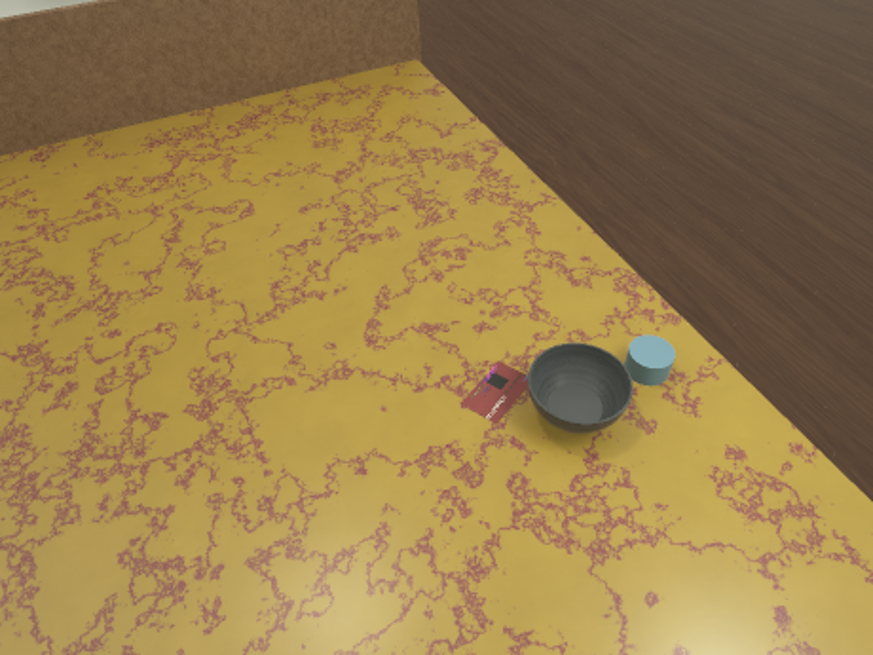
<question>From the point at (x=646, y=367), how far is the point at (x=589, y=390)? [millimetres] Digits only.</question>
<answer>74</answer>
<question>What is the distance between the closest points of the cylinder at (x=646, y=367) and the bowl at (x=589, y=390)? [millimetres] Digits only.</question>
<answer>32</answer>
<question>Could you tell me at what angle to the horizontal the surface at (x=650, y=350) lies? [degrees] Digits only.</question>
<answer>0</answer>
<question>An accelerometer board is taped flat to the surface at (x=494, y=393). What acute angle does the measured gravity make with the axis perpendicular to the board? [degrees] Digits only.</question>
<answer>0</answer>
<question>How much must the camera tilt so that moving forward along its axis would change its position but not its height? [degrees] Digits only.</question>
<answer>46</answer>
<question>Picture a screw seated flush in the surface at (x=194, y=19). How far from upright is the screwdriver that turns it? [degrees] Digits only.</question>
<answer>90</answer>
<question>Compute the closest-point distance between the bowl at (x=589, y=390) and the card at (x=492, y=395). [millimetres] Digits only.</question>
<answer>24</answer>
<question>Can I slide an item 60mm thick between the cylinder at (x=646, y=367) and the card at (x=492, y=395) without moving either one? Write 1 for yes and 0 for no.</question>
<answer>1</answer>
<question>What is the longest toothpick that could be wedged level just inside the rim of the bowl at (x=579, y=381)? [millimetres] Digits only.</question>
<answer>115</answer>
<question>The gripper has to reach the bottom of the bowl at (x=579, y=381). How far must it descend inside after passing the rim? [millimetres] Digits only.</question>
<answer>49</answer>
